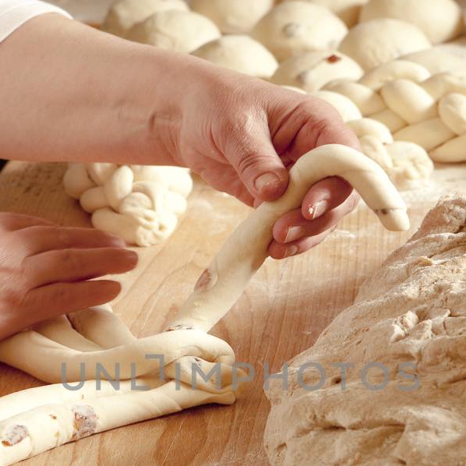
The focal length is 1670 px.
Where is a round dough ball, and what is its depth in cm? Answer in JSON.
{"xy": [418, 9], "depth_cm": 175.1}
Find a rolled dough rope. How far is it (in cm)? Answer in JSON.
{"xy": [23, 441], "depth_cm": 104.9}
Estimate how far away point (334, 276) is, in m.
1.284
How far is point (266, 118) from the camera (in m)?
1.163
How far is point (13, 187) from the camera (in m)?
1.481
